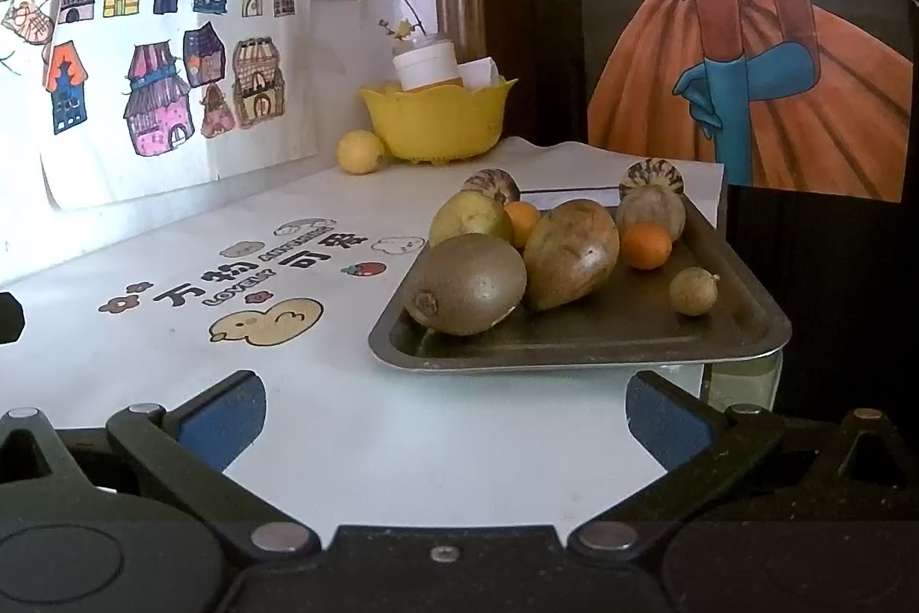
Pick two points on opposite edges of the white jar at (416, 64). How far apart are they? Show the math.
Physical size: about 8.1 cm
Endpoints: (395, 70), (455, 56)
Apparent size = sqrt((455 - 395)^2 + (70 - 56)^2) = 62 px
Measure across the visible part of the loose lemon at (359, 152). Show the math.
Physical size: about 6.3 cm
Endpoints: (336, 152), (385, 152)
Apparent size = 385 - 336 = 49 px
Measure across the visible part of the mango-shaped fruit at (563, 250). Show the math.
Physical size: about 5.2 cm
Endpoints: (546, 213), (586, 296)
Apparent size = sqrt((586 - 546)^2 + (296 - 213)^2) = 92 px
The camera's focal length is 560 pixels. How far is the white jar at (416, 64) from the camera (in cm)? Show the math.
Distance = focal length * physical size / apparent size = 560 * 8.1 / 62 = 73.2 cm
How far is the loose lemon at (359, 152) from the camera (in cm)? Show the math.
Distance = focal length * physical size / apparent size = 560 * 6.3 / 49 = 72.0 cm
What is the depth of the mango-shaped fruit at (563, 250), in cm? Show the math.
Distance = focal length * physical size / apparent size = 560 * 5.2 / 92 = 31.7 cm
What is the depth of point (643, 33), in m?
0.879
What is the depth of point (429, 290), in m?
0.275
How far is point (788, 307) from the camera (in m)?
0.892
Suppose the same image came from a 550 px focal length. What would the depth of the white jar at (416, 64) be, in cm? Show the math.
Distance = focal length * physical size / apparent size = 550 * 8.1 / 62 = 71.9 cm
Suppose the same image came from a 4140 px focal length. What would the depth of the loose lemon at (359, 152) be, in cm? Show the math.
Distance = focal length * physical size / apparent size = 4140 * 6.3 / 49 = 532.3 cm
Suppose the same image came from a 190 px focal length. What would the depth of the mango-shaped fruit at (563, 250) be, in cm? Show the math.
Distance = focal length * physical size / apparent size = 190 * 5.2 / 92 = 10.7 cm
